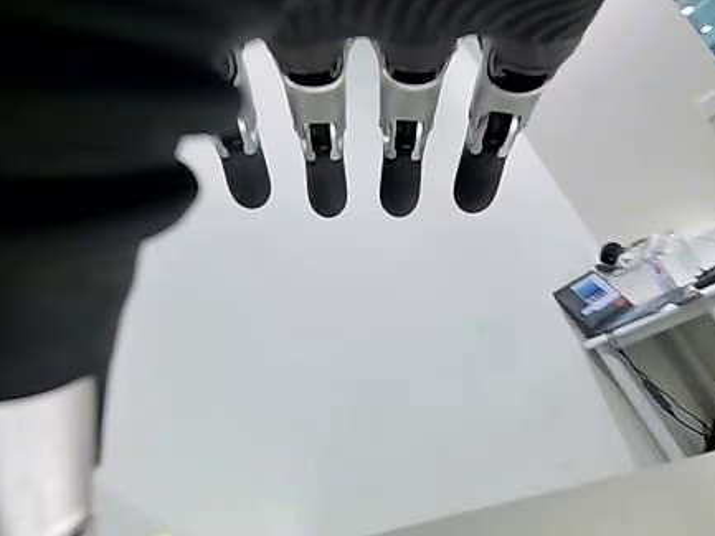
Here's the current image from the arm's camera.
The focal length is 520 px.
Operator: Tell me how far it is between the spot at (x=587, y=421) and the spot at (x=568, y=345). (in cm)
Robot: 23.1cm
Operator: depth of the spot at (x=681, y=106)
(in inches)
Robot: 68.9in
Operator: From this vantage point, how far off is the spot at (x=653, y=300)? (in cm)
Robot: 163.9cm
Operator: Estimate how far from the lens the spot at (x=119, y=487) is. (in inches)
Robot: 27.8in
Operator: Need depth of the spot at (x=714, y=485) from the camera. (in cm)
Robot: 43.7cm
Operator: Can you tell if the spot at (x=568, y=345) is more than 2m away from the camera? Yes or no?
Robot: no
